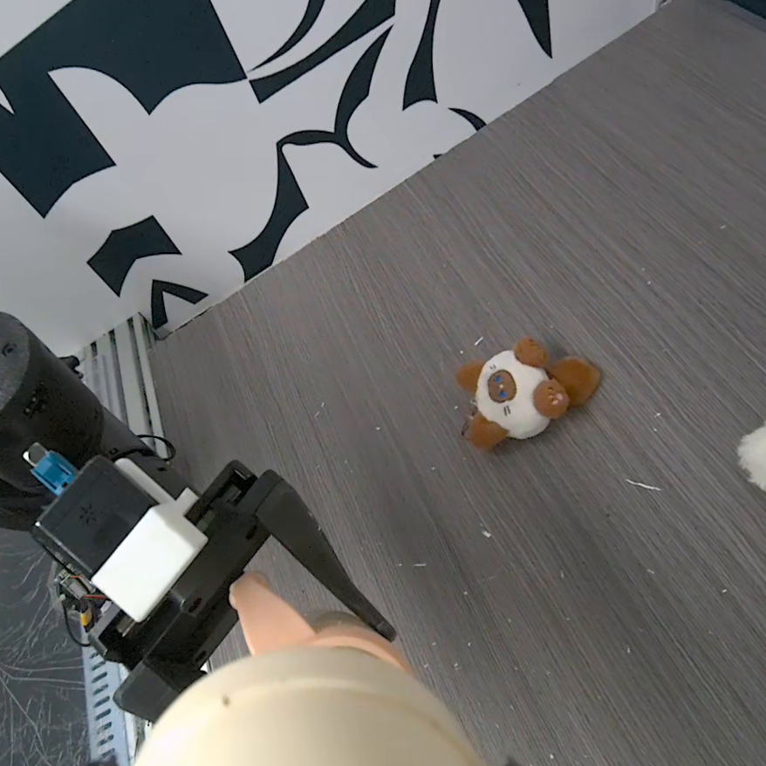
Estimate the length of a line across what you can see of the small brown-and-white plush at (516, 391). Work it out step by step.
True size: about 10.1 cm
Endpoints: (475, 410), (587, 361)
Apparent size = sqrt((587 - 475)^2 + (410 - 361)^2) = 122 px
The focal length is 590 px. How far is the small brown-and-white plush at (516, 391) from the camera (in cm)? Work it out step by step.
Depth = focal length * true size / apparent size = 590 * 10.1 / 122 = 48.8 cm
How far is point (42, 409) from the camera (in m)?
0.250
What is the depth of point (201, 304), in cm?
78.8
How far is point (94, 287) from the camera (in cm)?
72.5
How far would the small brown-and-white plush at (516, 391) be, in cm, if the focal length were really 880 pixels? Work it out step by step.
Depth = focal length * true size / apparent size = 880 * 10.1 / 122 = 72.9 cm
